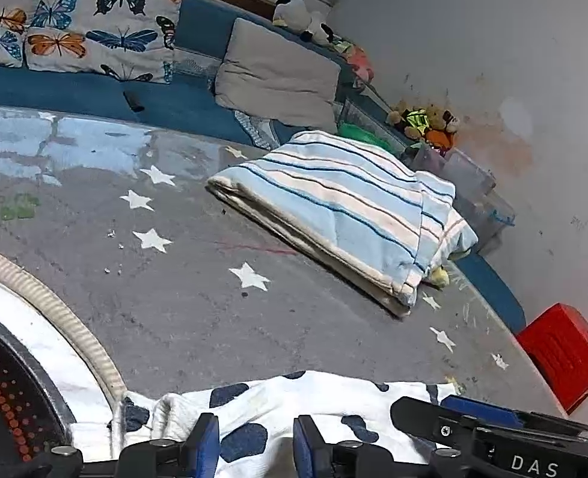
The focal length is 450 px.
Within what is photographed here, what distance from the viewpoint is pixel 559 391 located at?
1.18 m

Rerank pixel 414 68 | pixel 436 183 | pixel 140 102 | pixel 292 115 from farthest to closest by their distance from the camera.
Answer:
pixel 414 68 → pixel 292 115 → pixel 140 102 → pixel 436 183

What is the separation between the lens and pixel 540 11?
64.02 inches

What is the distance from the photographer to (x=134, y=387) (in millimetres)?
191

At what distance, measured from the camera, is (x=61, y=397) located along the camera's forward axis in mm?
168

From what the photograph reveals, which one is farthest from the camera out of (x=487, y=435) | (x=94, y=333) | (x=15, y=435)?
(x=94, y=333)

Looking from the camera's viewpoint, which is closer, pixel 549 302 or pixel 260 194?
pixel 260 194

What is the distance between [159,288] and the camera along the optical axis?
254 mm

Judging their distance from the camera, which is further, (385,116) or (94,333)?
(385,116)

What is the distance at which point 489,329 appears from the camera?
1.504ft

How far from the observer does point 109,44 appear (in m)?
1.46

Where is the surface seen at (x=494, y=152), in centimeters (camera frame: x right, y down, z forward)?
(88.0, -40.7, 182.0)

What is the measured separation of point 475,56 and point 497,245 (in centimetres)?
90.6

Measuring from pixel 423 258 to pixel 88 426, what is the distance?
29.6cm

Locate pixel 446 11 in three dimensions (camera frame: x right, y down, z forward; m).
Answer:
(0.797, -1.207, 2.030)

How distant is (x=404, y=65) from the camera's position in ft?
7.32

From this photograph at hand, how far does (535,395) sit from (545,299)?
139.0 cm

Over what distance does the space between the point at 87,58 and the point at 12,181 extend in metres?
1.39

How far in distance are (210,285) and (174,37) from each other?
1.71m

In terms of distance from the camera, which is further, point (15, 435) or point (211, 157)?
point (211, 157)

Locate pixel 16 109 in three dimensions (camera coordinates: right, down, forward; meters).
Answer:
(-0.246, -0.130, 0.342)

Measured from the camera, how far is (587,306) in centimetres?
142.9

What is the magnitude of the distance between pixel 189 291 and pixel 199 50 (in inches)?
69.50
